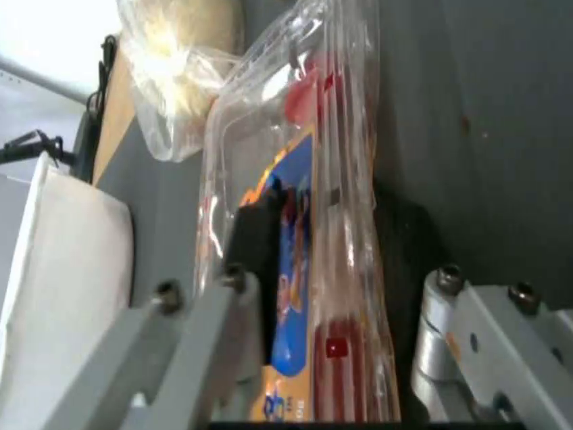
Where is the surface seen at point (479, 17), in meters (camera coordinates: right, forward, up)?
(0.068, 0.111, 0.052)

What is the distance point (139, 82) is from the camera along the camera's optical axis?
240 mm

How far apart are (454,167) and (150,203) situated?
0.304 meters

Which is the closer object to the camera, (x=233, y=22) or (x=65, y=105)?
(x=233, y=22)

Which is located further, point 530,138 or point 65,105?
point 65,105

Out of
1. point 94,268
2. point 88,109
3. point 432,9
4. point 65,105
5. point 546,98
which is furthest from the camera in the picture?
point 65,105

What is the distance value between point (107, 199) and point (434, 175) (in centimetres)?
35.4

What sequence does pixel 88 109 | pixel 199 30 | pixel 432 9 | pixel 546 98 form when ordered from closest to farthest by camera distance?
pixel 546 98
pixel 432 9
pixel 199 30
pixel 88 109

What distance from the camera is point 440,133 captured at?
0.116 m

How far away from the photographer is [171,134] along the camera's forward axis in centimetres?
24.7

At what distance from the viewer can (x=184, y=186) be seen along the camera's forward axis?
0.284m

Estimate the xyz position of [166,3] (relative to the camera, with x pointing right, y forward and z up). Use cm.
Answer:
(-7.8, 21.6, 10.4)

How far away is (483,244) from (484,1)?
6.4cm

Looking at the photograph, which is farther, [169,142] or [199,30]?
[169,142]

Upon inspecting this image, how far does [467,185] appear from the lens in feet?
0.350

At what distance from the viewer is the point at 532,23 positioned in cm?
9.8

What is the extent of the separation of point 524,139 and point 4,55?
1.026 metres

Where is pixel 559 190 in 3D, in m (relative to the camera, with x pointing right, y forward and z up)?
(0.076, 0.088, 0.005)

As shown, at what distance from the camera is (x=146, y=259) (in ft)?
1.065

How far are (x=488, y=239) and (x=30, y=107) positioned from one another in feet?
3.352

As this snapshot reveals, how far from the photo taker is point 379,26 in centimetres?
13.6

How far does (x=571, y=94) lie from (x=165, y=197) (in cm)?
29.7

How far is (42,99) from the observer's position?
0.825 metres
